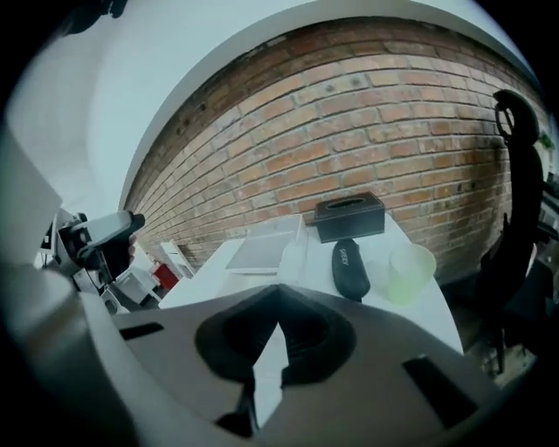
Give me the depth of the flat grey lid at (262, 249). Answer: 14.3 in
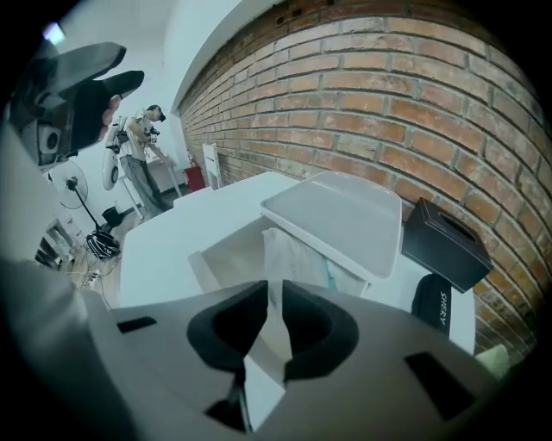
Give me the depth of pixel (206, 272). Answer: 4.9 in
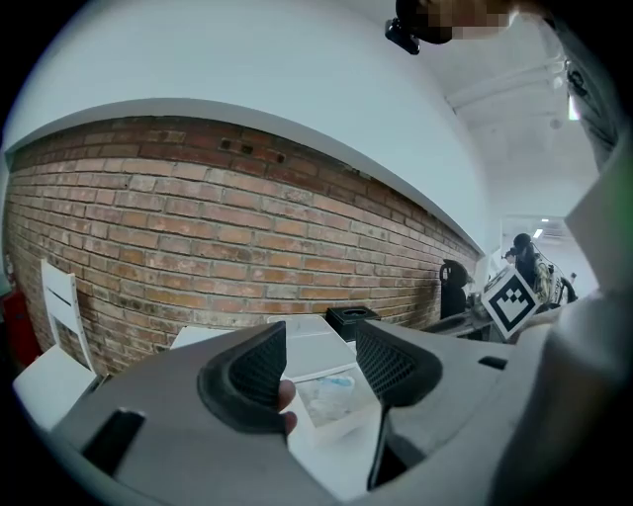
Give me the depth of pixel (298, 177). Answer: 19.3 in
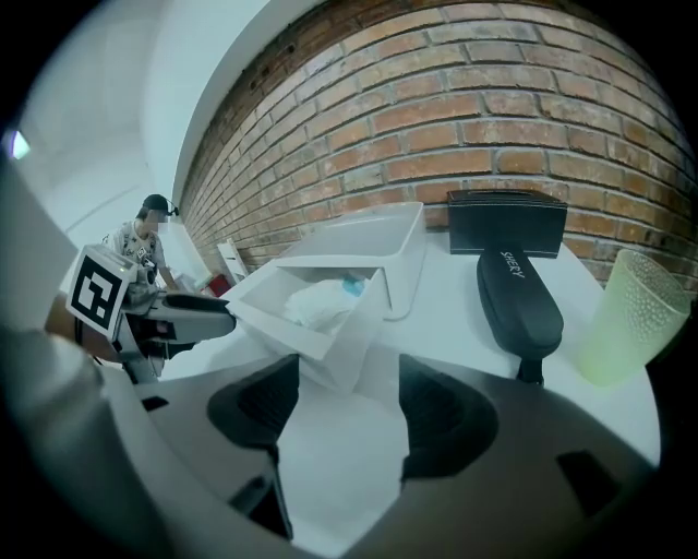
Give me the depth of the box at (326, 318). Answer: 5.8 in
